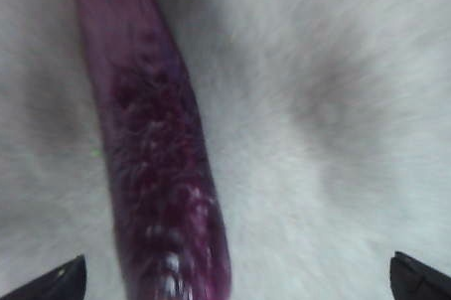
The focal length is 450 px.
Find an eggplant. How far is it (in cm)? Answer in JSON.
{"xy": [171, 246], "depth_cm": 15.9}
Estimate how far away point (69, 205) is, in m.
0.186
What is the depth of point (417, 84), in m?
0.198
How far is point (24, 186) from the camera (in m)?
0.184
